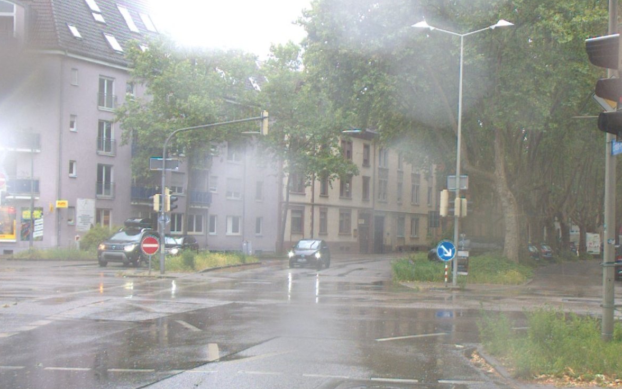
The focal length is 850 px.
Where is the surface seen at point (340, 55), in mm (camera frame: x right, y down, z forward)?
(1218, -5427, 35236)

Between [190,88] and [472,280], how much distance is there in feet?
95.9

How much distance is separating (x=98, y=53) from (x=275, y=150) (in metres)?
16.1

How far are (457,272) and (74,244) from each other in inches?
1261

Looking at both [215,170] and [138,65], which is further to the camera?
[215,170]

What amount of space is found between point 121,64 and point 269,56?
42.4 ft

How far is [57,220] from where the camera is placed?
5346 cm

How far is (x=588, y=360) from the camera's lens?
31.0 feet

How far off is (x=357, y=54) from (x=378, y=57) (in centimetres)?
92

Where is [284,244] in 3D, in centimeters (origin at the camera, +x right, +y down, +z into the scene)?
(-224, 407, 7338)

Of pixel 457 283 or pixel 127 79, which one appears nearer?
pixel 457 283

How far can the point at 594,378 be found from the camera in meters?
8.96

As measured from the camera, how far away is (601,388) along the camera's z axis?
861 centimetres

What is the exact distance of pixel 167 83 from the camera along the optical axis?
5313 cm

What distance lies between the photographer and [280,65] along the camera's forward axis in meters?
65.2

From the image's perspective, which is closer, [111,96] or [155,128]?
[155,128]

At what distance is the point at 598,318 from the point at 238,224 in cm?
5798

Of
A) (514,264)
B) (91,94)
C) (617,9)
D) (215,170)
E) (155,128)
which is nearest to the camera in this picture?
(617,9)

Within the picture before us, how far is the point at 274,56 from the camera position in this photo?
6624 centimetres

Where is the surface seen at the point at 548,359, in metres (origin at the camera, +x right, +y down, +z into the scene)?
(2.69, 1.78, 9.51)

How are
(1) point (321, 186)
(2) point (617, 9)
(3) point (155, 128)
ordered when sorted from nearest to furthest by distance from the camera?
(2) point (617, 9)
(3) point (155, 128)
(1) point (321, 186)

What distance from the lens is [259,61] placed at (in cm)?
5837

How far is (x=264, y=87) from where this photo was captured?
66.3 m
